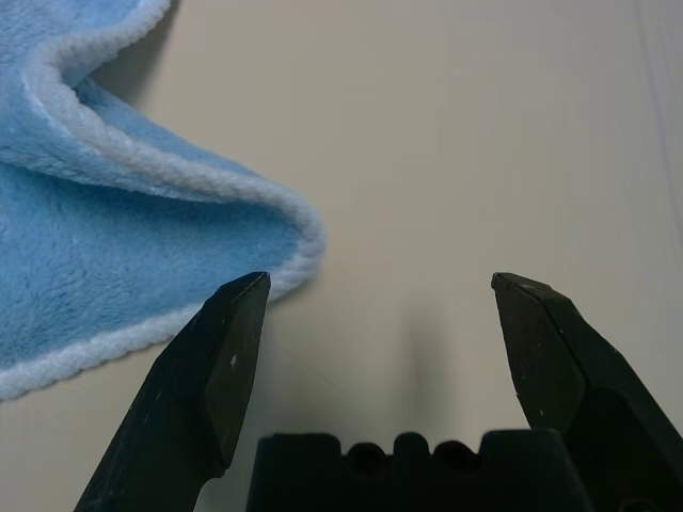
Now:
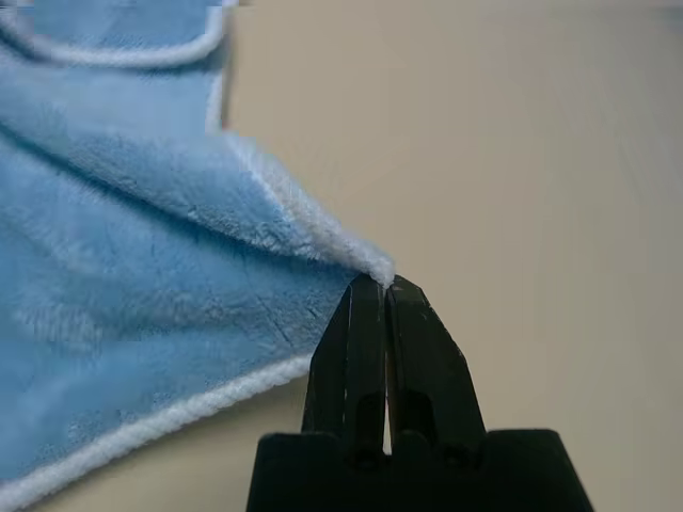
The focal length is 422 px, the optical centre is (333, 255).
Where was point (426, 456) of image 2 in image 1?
on the gripper
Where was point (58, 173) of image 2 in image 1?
out of view
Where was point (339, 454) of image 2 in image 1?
on the gripper
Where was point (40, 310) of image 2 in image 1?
out of view
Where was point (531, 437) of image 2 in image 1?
on the gripper
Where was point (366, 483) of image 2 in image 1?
on the gripper
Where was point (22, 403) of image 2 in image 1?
out of view
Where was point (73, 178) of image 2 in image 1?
out of view
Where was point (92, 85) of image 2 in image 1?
out of view
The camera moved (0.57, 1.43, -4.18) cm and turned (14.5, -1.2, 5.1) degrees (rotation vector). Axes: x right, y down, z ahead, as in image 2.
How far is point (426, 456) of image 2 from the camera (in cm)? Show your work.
In image 1: it moves with the camera, so can't triangulate
Depth ≈ 6.5 cm
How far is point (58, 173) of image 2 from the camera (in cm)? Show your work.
In image 1: out of view, so can't triangulate
Depth ≈ 17.5 cm
